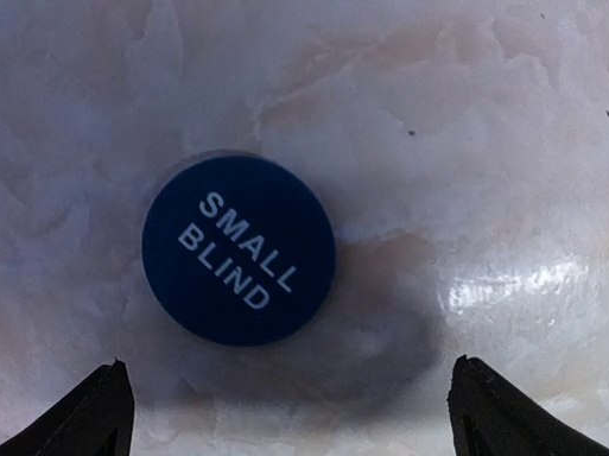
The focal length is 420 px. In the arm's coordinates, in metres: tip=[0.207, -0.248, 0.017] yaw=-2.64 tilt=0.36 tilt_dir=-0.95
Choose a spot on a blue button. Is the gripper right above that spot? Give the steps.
Blue button: pixel (239, 242)
Spot straight below the gripper: (290, 362)
Error right in the picture ≈ -0.012 m
Error up in the picture ≈ 0.035 m
Picture right, in the arm's axes = (cos(yaw), sin(yaw)) = (cos(-2.64), sin(-2.64)) = (-0.877, -0.481)
Picture up, in the arm's axes = (-sin(yaw), cos(yaw)) = (0.481, -0.877)
Move = error right × picture right + error up × picture up = -0.012 × (-0.877, -0.481) + 0.035 × (0.481, -0.877) = (0.027, -0.025) m
Target = tip + move = (0.207, -0.248) + (0.027, -0.025) = (0.234, -0.273) m
Length of the move = √(0.027² + (-0.025)²) = 0.037 m
Lined up (within 0.02 m)? 0.037 ≥ 0.02, so no
